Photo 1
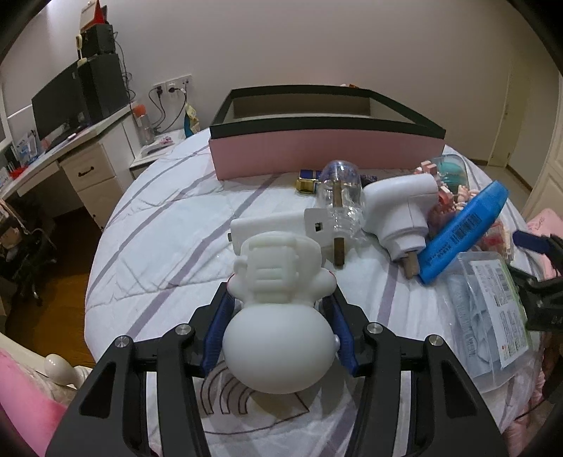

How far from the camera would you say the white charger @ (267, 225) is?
0.106m
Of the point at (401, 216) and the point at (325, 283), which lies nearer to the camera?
the point at (325, 283)
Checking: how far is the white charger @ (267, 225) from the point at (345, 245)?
0.069m
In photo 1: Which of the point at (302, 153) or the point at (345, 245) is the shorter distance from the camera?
the point at (345, 245)
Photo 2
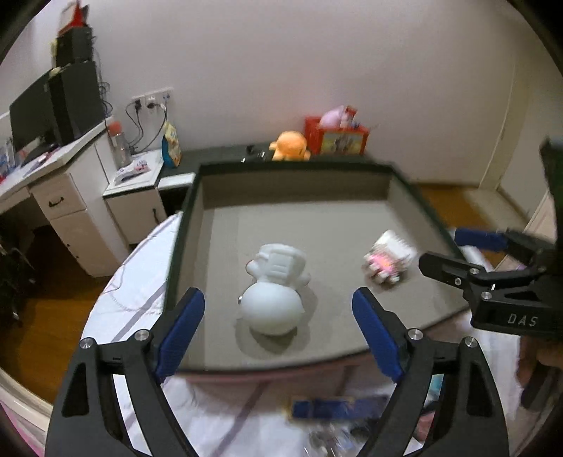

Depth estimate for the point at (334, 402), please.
0.119m
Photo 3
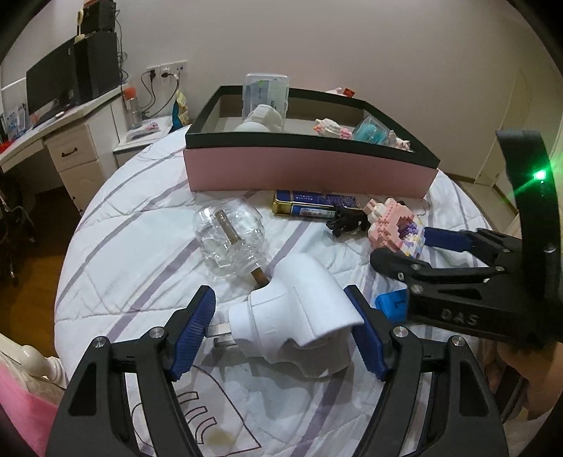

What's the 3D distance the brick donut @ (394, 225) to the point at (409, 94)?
1.790m
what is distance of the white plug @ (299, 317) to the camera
0.083m
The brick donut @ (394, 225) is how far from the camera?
0.156m
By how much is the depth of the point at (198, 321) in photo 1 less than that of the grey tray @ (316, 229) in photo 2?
0.185m
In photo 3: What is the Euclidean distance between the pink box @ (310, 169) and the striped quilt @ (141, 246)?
0.164m
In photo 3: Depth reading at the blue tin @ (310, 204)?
0.184m
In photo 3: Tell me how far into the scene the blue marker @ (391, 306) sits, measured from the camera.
0.125m
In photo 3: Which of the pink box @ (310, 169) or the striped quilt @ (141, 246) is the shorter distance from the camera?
the striped quilt
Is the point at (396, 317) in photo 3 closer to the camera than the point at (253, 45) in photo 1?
yep
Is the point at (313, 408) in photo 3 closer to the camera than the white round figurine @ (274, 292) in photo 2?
yep
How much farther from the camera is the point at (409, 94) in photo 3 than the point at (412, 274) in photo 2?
1.040m
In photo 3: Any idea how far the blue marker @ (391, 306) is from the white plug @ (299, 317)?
0.080m
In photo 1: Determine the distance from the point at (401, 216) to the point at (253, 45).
1.347m
